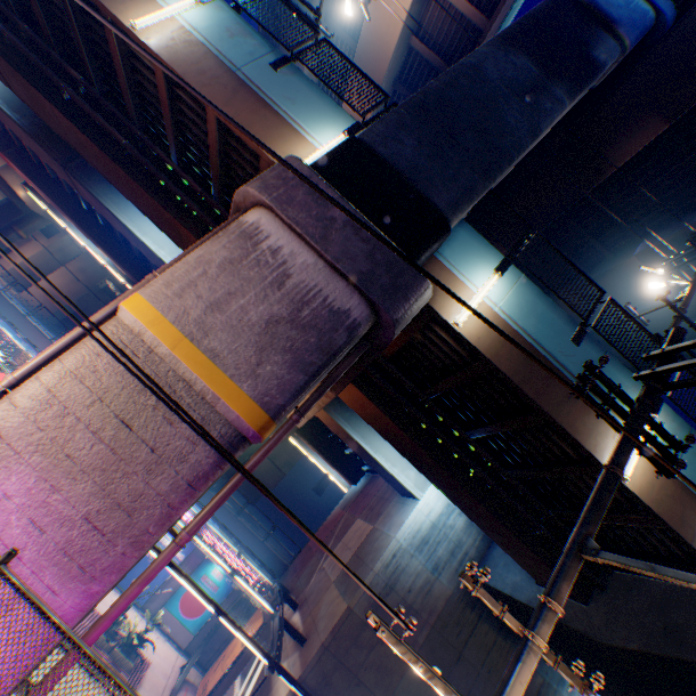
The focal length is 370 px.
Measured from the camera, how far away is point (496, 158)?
9.13 meters

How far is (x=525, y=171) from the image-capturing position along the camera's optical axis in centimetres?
1921

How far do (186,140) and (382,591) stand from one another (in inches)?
675

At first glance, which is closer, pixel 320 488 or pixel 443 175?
pixel 443 175

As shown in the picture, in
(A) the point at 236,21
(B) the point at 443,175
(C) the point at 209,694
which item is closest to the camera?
(B) the point at 443,175

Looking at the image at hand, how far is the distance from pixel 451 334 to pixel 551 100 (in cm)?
751

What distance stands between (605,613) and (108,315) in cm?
1417

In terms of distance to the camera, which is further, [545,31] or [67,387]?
[545,31]

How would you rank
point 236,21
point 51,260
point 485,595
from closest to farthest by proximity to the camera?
1. point 485,595
2. point 236,21
3. point 51,260

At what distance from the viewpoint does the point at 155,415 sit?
567 cm

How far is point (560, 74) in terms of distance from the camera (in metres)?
10.8

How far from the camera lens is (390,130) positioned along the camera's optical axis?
337 inches

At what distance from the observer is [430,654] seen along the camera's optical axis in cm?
1401

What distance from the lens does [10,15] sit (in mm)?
11496

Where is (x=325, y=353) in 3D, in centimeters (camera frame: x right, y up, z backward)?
(-39, -9, -659)

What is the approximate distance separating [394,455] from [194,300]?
1214cm

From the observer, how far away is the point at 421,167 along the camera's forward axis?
845cm

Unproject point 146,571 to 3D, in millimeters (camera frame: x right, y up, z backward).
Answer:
(-3156, -3503, -5746)

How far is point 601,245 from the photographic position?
21106mm

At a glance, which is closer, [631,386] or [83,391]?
[83,391]

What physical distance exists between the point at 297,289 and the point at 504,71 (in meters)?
9.21

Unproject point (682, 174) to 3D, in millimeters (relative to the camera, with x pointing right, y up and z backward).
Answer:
(15410, 8000, -16648)

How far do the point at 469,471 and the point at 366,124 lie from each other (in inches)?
396
